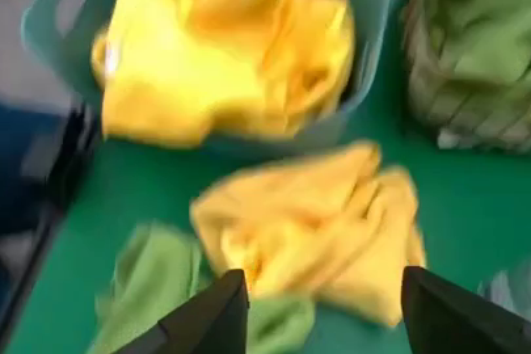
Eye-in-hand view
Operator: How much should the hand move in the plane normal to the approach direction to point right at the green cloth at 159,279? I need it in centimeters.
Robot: The sideways and vertical offset from the gripper's axis to the green cloth at 159,279 is 10 centimetres to the left and 10 centimetres down.
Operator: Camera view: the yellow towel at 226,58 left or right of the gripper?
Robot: My answer: left.
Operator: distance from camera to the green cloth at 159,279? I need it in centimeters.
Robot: It's roughly 32 centimetres from the lens.
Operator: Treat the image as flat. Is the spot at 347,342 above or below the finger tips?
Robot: The spot at 347,342 appears below the finger tips in the image.
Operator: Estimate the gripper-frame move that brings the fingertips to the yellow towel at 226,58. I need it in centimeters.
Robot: Go 5 centimetres to the left, 6 centimetres up and 23 centimetres forward.
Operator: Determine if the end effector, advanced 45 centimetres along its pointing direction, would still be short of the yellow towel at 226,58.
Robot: No.
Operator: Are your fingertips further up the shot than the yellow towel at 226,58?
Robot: No.
